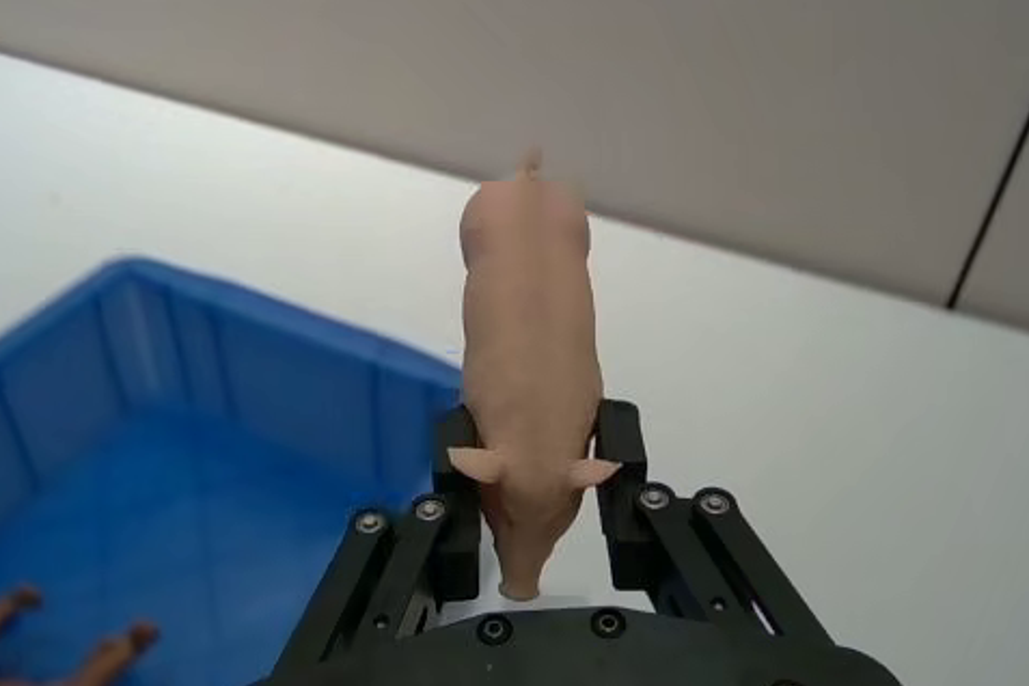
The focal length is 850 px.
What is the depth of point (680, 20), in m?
0.449
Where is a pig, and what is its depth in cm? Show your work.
Location: (531, 372)
Edge pixels: (462, 382), (599, 366)
Size in the image = √((599 - 462)² + (382 - 366)²) = 138 px
Real size ≈ 2.6 cm
Depth = focal length · real size / size in the image = 850 · 2.6 / 138 = 16.0 cm
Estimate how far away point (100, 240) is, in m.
0.472
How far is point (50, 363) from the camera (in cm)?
31.2
